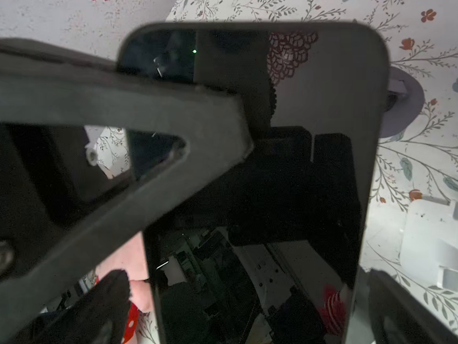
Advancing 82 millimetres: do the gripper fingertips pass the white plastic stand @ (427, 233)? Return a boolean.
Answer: False
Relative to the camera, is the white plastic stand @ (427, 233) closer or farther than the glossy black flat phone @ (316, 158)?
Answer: Farther.
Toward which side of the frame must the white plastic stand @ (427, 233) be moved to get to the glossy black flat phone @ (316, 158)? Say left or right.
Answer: Left.
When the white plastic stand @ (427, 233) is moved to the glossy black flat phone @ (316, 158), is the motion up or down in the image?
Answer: Up.
